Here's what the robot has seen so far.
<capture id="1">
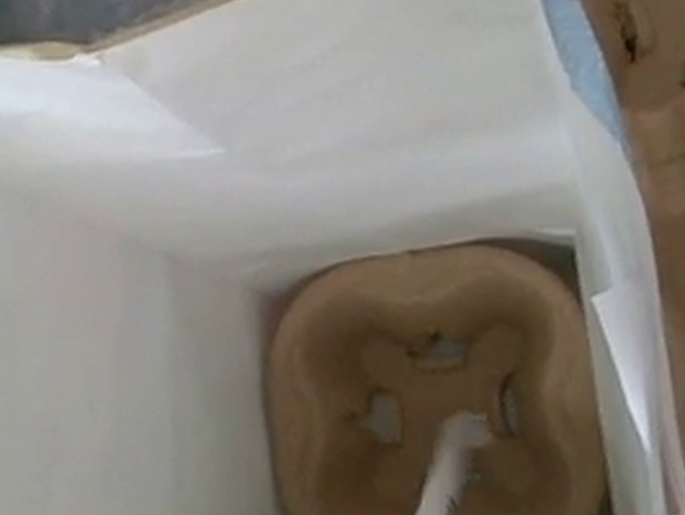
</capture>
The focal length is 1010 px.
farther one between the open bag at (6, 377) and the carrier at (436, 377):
The carrier.
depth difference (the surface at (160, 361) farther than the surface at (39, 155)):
9.1 centimeters.
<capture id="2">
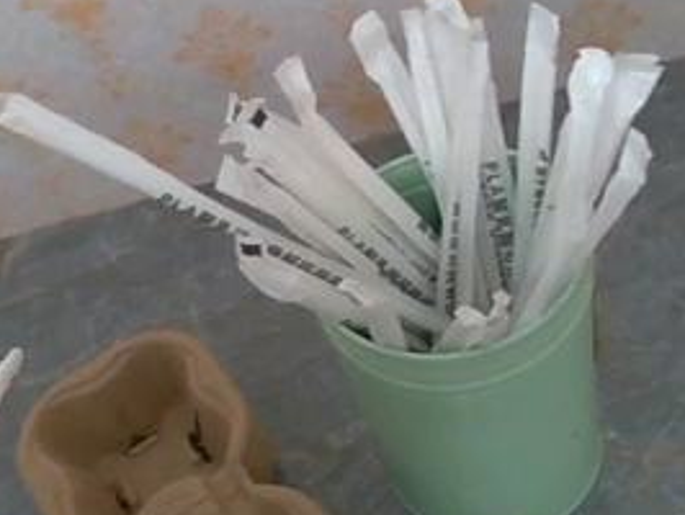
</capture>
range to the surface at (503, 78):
64.4 centimeters.
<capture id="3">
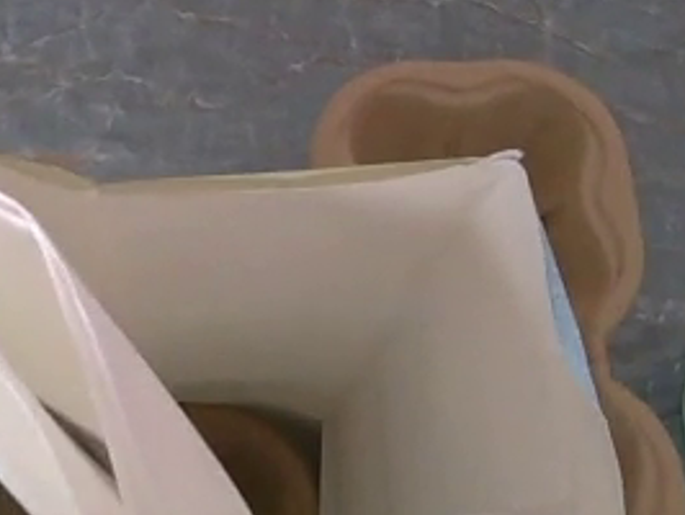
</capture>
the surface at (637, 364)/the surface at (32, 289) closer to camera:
The surface at (32, 289).
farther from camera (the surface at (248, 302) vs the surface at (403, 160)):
The surface at (403, 160).
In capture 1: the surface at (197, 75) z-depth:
14.1 centimeters.
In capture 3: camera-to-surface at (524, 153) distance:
36.6 centimeters.
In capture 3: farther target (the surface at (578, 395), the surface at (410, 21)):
The surface at (410, 21).
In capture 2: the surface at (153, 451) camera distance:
49.9 centimeters.
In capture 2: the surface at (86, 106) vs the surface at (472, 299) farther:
The surface at (86, 106).
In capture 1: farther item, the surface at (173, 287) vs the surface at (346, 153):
The surface at (173, 287).
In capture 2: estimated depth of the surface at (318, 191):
38.6 centimeters.
